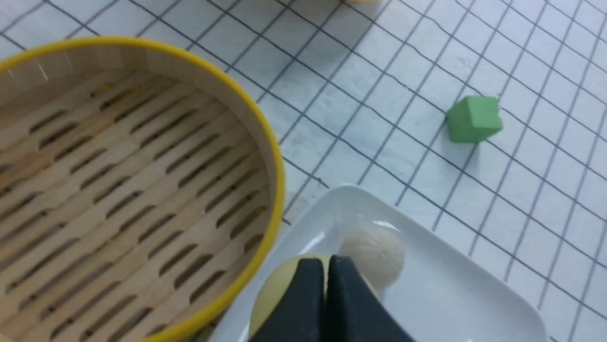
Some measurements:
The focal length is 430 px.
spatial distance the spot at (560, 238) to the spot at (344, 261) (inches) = 15.4
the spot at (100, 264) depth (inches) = 11.3
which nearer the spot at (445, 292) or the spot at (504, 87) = spot at (445, 292)
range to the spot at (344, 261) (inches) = 4.4
